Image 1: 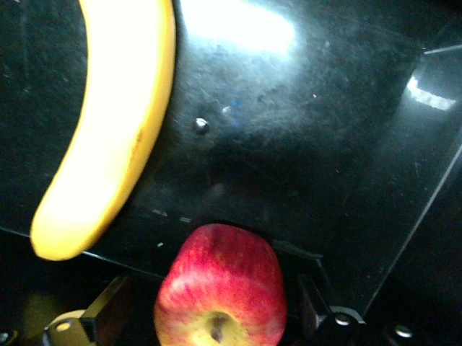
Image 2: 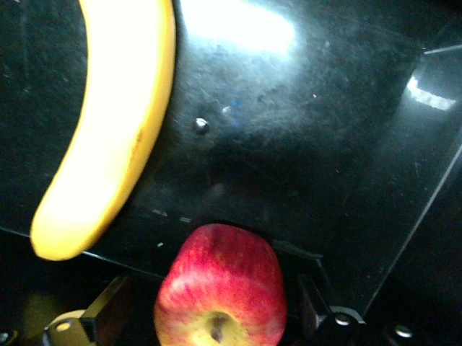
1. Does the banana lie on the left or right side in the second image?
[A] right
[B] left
B
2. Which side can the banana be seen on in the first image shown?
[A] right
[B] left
B
